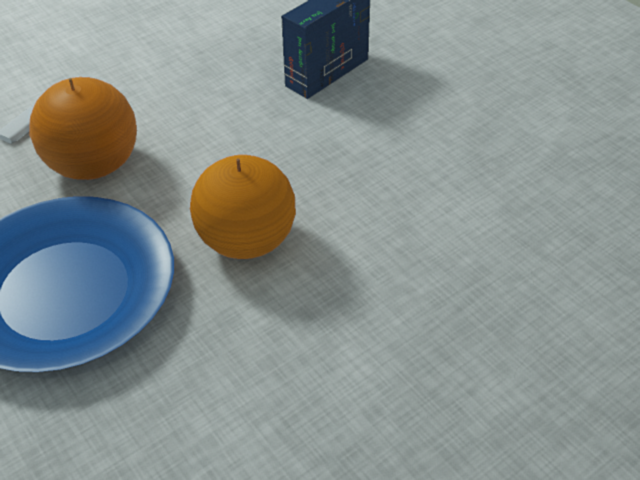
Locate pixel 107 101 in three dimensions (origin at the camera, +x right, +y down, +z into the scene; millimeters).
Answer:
(-161, -105, 644)

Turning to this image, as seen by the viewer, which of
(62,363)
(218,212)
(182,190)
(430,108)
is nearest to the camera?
(62,363)

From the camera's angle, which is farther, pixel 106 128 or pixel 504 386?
pixel 106 128

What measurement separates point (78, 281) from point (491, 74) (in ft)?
1.35

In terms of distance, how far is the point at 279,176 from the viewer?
1.956 feet

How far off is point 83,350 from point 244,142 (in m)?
0.24

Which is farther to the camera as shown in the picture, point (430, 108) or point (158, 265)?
point (430, 108)

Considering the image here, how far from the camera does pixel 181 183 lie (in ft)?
2.23

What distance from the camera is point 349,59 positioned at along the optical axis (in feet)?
2.52

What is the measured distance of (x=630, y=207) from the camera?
0.66 meters

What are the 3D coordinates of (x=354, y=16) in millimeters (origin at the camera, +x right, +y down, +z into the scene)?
(30, -195, 741)

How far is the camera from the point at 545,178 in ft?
2.23

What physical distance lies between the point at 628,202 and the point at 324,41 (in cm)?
28.2

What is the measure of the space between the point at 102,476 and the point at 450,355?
233 mm

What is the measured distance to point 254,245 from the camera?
589 mm

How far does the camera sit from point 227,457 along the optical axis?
51.5 cm

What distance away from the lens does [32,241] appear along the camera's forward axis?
62.9 centimetres
